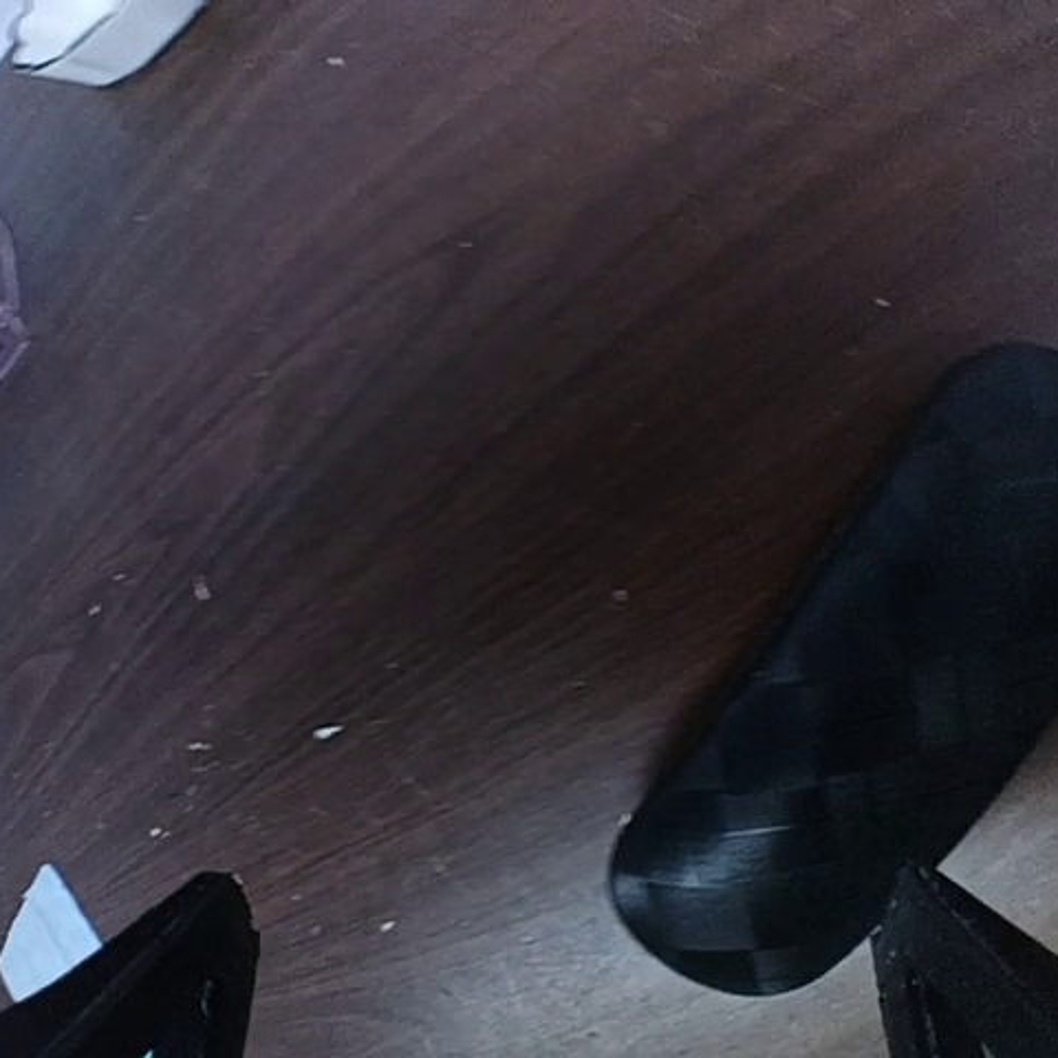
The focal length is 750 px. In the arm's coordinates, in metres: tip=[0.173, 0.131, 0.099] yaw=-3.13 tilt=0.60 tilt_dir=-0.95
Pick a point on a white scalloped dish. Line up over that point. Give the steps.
White scalloped dish: at (84, 42)
Going straight down, the gripper lands at: (688, 781)
Gap right in the picture ≈ -0.233 m
Gap up in the picture ≈ 0.280 m
Picture right, in the arm's axes = (cos(yaw), sin(yaw)) = (cos(-3.13), sin(-3.13)) = (-1.000, -0.012)
Picture up, in the arm's axes = (-sin(yaw), cos(yaw)) = (0.012, -1.000)
Move = gap right × picture right + gap up × picture up = -0.233 × (-1.000, -0.012) + 0.280 × (0.012, -1.000) = (0.236, -0.277) m
New position = tip + move = (0.173, 0.131) + (0.236, -0.277) = (0.409, -0.146) m
Distance to move = √(0.236² + (-0.277)²) = 0.364 m
Already lined up (within 0.02 m)? 0.364 ≥ 0.02, so no
